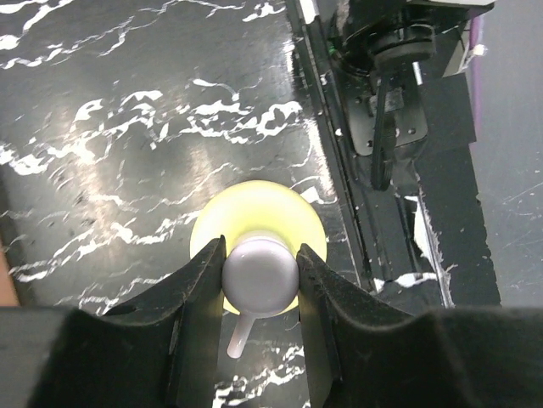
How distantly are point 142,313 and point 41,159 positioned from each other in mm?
297

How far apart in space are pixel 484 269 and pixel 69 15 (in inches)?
17.71

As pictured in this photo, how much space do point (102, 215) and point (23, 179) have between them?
78mm

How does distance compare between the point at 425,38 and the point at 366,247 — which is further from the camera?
the point at 366,247

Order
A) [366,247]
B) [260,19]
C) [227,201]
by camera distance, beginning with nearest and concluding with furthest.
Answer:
[227,201]
[260,19]
[366,247]

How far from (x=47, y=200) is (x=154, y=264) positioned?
0.115m

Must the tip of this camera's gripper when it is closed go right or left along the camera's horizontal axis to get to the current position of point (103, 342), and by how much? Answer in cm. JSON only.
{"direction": "left", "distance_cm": 2.0}

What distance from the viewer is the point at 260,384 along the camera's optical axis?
335mm

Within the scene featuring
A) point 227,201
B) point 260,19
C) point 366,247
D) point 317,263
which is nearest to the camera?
point 317,263

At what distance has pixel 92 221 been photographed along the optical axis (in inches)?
12.15

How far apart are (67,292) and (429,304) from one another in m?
0.355

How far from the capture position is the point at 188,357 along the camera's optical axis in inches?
3.09

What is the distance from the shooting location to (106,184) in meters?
0.304

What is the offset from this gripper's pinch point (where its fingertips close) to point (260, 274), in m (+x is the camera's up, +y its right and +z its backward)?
(-0.007, 0.000, 0.025)

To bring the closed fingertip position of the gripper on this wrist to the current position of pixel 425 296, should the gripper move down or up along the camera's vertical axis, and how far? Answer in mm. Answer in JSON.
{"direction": "down", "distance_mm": 71}

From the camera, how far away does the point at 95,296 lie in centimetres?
31.8

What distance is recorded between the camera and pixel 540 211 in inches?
12.61

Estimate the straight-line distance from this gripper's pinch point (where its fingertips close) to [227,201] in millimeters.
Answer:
37

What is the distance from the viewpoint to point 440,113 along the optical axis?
0.996ft

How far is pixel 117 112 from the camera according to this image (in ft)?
0.971

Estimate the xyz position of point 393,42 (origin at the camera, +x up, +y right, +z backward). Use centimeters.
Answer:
(9.0, 7.1, -18.3)

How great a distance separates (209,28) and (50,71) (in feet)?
0.475

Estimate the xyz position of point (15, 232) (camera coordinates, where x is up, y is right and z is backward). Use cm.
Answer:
(-2.4, -23.3, -30.7)

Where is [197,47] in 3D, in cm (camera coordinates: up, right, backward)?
(14.0, -6.0, -29.1)

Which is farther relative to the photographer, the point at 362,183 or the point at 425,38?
the point at 362,183

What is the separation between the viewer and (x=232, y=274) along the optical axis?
12.5 centimetres
